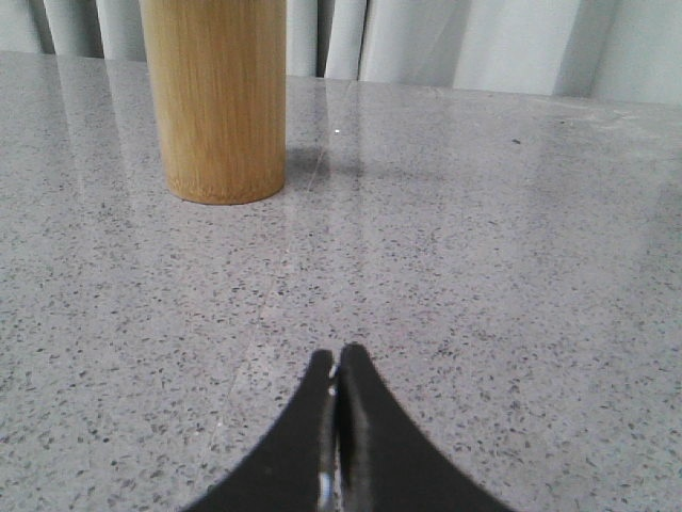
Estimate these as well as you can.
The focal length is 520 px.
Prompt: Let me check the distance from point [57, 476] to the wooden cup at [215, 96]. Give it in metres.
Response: Roughly 0.203 metres

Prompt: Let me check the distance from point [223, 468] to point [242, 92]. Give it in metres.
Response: Roughly 0.204 metres

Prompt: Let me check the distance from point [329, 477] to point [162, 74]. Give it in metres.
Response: Roughly 0.276 metres

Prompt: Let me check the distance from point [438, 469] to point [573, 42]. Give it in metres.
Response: Roughly 0.648 metres

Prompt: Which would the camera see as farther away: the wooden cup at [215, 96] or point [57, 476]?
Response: The wooden cup at [215, 96]

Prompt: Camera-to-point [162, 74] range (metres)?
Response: Roughly 0.296 metres

